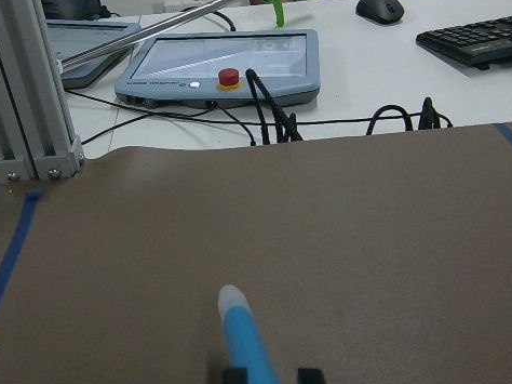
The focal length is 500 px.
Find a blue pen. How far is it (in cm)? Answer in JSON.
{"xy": [248, 354], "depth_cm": 21.3}
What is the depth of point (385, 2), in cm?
95.0
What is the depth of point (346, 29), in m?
0.929
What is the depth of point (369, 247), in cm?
33.3
